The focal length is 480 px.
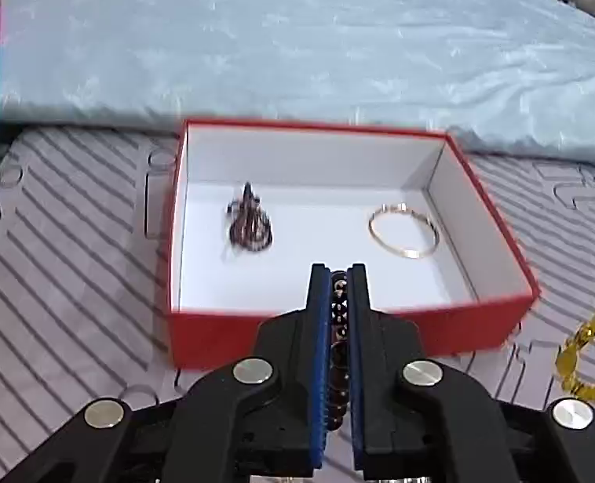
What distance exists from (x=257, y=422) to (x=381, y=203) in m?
0.367

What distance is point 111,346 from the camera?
290 mm

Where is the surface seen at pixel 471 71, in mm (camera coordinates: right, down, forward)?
(233, -223, 586)

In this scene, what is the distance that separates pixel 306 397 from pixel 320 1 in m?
0.712

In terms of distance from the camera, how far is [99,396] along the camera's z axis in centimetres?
26.5

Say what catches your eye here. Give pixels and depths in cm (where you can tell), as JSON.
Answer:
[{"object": "shallow red jewelry box", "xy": [475, 325], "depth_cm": 29.3}, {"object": "thin gold bangle", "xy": [403, 233]}, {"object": "dark beaded bracelet", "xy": [250, 227]}, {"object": "striped lilac bedsheet", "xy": [79, 294], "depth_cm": 31.0}]

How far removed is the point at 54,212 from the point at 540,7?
3.679 feet

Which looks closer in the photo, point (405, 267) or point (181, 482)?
point (181, 482)

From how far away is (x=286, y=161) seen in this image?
0.403 m

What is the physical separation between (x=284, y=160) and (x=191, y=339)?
194mm

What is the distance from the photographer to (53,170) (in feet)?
1.266

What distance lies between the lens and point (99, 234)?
35.0 cm

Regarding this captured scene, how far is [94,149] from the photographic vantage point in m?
0.414

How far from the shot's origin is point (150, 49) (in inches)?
18.92

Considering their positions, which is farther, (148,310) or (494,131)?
(494,131)

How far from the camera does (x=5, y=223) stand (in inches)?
13.22

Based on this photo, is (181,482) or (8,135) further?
(8,135)

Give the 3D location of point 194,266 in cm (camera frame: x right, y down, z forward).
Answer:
(-7.5, 2.0, 34.7)
